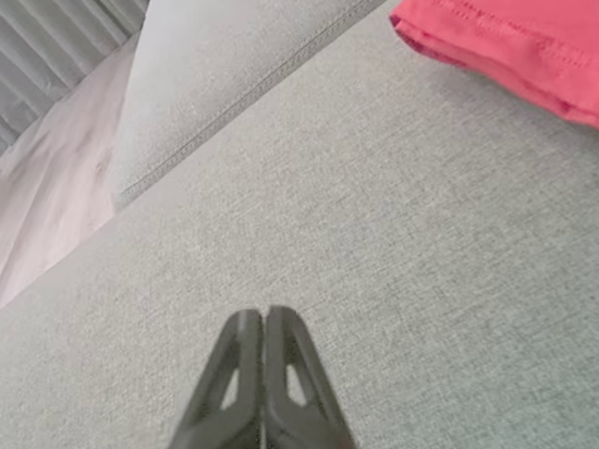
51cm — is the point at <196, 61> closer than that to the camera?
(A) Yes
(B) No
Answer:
B
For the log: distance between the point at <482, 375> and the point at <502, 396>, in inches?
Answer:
0.4in
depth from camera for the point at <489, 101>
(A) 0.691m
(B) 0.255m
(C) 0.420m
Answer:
B
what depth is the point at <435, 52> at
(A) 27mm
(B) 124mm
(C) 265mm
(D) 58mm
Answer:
C
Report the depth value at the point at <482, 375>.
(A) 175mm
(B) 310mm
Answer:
A
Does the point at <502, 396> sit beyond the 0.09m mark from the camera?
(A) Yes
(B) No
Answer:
A
